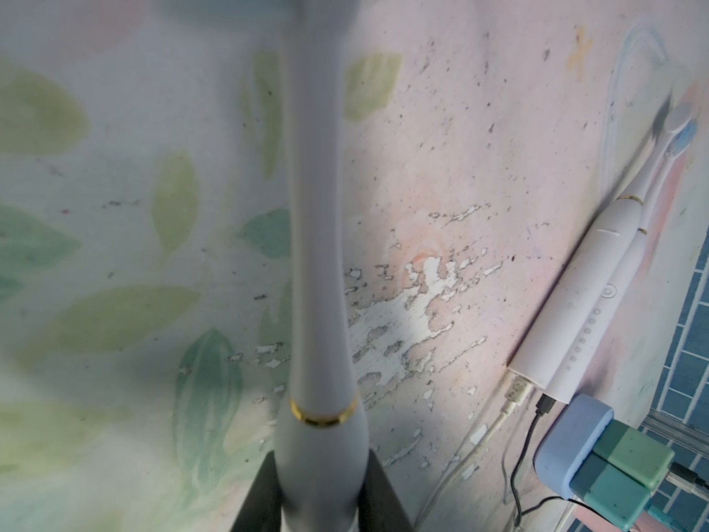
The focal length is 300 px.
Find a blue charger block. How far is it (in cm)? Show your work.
Pixel: (570, 440)
Edges: (547, 486), (593, 398)
Apparent span = √((593 − 547)² + (486 − 398)²) = 99 px
Physical span ≈ 9.9 cm
Distance = focal length × physical span / apparent span = 300 × 9.9 / 99 = 30.0 cm
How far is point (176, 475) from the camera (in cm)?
10.6
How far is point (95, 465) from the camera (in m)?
0.091
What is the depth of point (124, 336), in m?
0.084
